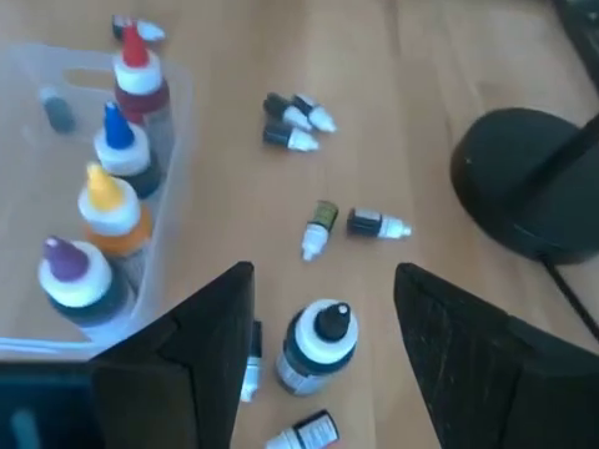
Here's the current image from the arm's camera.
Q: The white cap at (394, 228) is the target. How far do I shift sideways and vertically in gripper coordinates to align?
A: Right 0.073 metres, down 0.056 metres
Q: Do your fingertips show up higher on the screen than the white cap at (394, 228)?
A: No
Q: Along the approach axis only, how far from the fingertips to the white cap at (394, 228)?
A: ~0.195 metres
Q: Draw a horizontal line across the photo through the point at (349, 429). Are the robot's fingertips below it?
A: No
